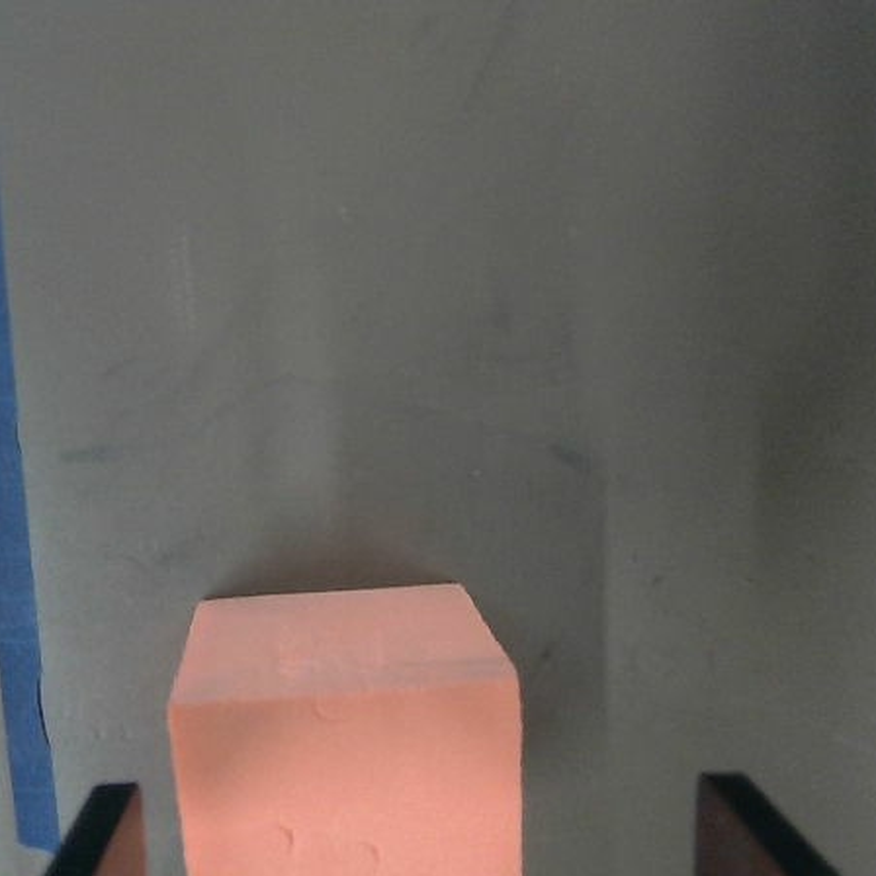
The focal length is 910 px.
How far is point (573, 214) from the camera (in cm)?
20.2
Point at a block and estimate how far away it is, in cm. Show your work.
Pixel: (345, 724)
Endpoints: (175, 766), (519, 760)
Size in the image = sqrt((519 - 175)^2 + (766 - 760)^2) = 344 px
Actual size: about 6.0 cm
Depth = focal length * actual size / size in the image = 910 * 6.0 / 344 = 15.9 cm
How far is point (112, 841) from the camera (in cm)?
12.7
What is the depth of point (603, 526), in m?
0.214
